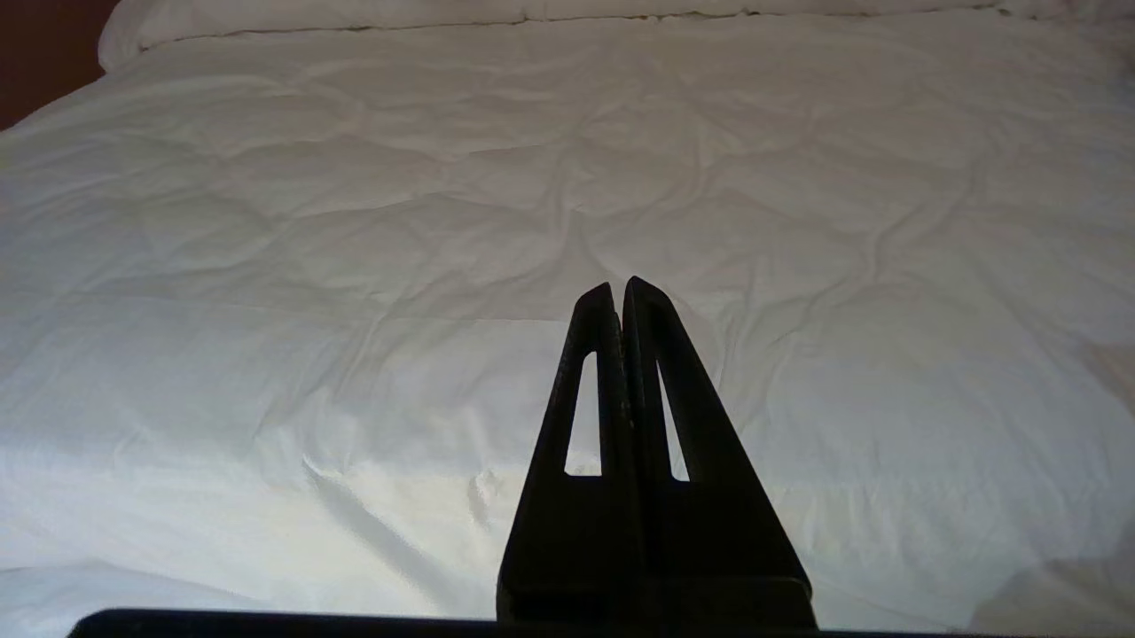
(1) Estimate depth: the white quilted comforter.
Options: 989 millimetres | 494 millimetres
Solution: 494 millimetres
